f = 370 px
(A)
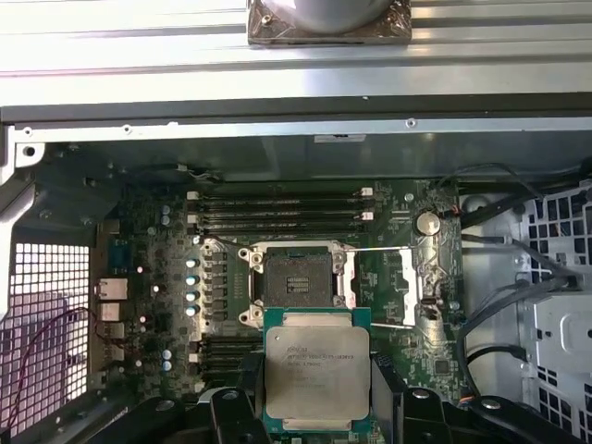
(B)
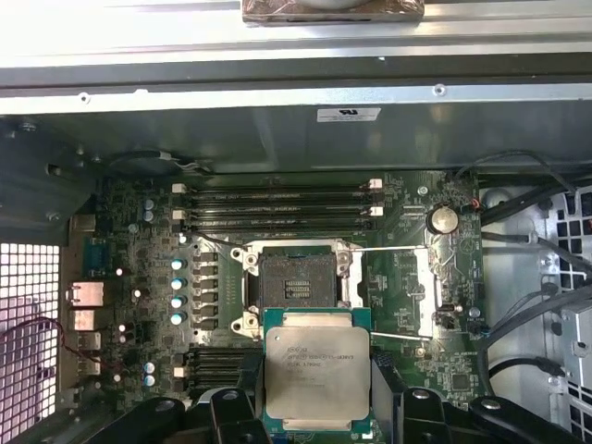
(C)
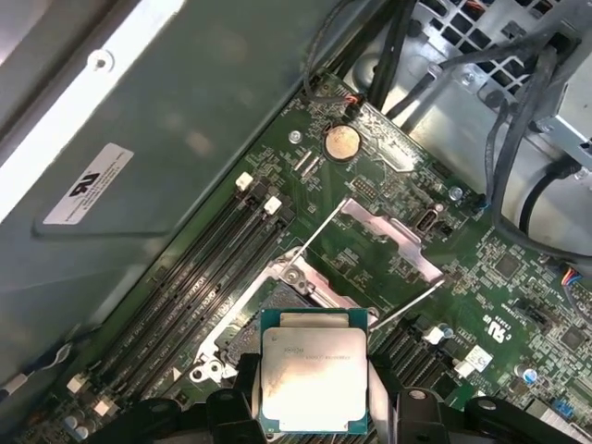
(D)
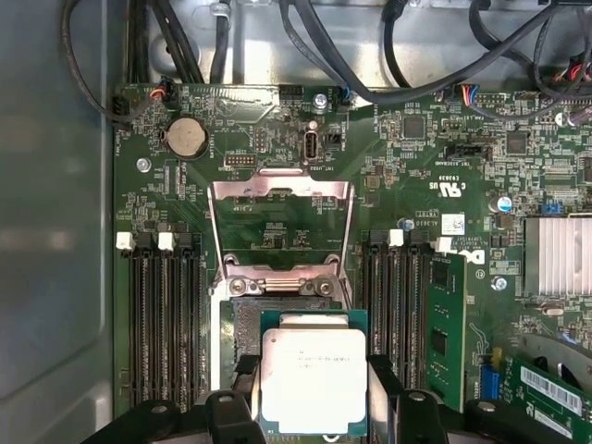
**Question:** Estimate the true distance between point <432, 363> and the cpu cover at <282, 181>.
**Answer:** 12.3 cm.

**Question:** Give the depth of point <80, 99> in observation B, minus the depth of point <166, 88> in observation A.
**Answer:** -20.1 cm.

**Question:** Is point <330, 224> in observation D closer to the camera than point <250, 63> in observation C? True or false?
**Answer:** False.

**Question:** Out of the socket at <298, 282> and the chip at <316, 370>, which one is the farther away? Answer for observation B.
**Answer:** The socket.

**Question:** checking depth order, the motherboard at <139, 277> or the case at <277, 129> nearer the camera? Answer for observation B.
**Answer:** The case.

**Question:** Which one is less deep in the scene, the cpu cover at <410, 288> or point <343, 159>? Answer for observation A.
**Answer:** Point <343, 159>.

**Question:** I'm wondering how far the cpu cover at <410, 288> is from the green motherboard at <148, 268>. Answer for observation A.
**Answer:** 22.8 cm.

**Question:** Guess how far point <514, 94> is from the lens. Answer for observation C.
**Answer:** 21.9 cm.

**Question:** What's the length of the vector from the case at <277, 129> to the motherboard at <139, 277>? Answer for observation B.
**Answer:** 16.9 cm.

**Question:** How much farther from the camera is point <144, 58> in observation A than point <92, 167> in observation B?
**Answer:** 10.0 cm.

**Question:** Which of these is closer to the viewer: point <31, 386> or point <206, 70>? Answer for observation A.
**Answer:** Point <31, 386>.

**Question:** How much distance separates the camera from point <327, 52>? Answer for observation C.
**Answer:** 21.4 cm.

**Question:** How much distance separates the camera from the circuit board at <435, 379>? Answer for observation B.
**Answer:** 27.5 cm.

